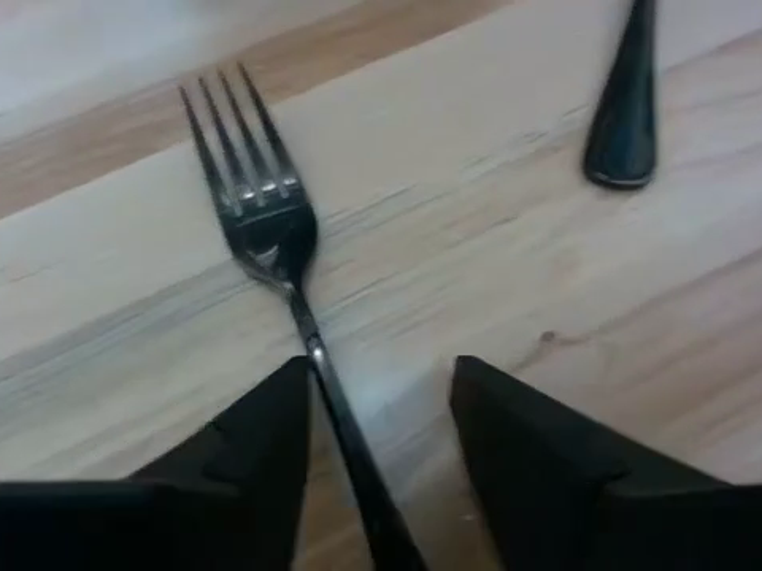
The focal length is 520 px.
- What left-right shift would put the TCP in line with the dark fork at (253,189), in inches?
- Around 1.2 inches to the left.
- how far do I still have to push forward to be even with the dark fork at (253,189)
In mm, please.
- 23 millimeters more.
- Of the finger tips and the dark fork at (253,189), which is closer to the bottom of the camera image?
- The finger tips are closer to the bottom edge than the dark fork at (253,189).
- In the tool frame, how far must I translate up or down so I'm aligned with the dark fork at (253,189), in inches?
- You'd move 1.4 inches up.
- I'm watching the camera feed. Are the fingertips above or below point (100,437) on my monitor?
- In the 2D image, the fingertips are above point (100,437).
